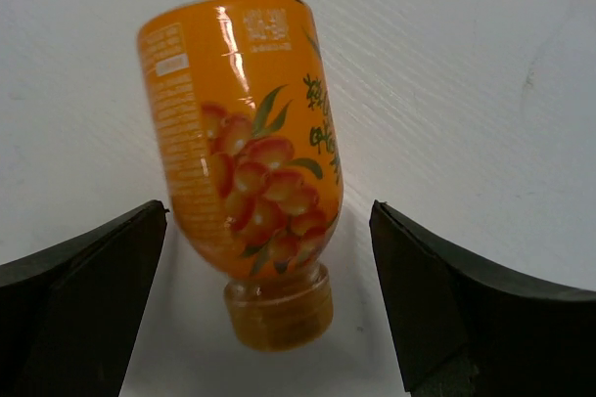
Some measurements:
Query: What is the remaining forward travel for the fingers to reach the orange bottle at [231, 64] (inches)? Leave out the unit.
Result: 0.3
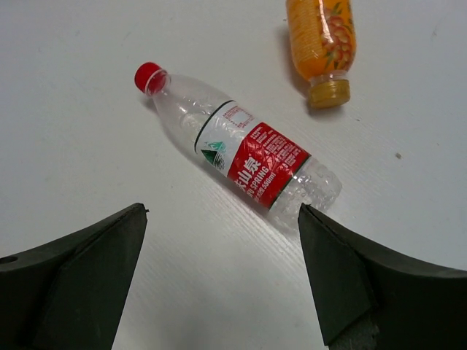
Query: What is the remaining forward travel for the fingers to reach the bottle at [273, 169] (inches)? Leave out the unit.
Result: 2.9
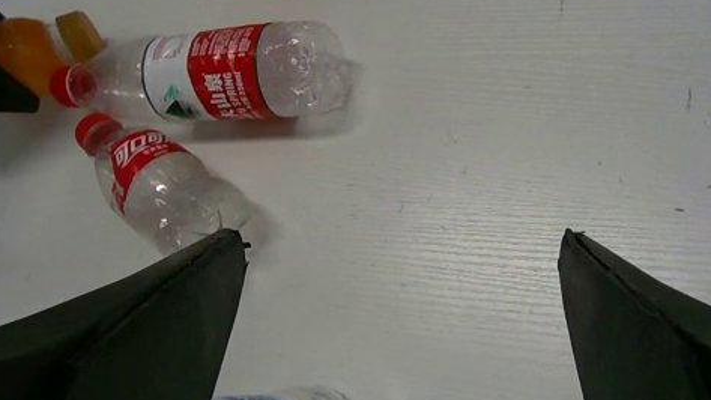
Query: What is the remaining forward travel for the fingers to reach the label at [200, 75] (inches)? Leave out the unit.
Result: 8.4
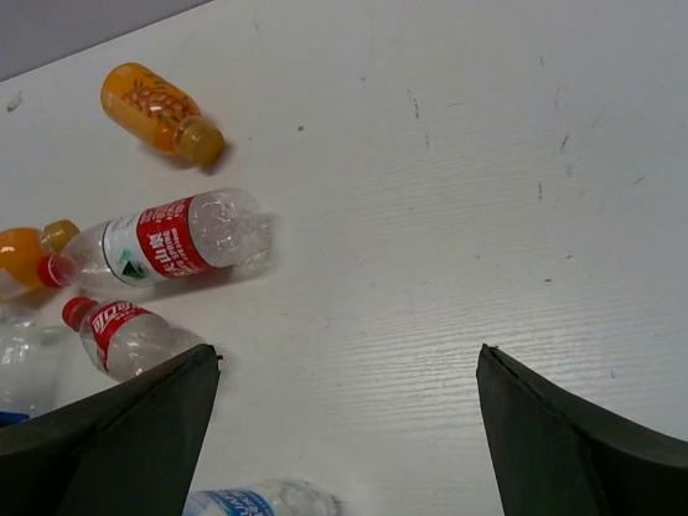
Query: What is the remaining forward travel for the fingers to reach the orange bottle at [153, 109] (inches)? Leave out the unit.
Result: 13.3
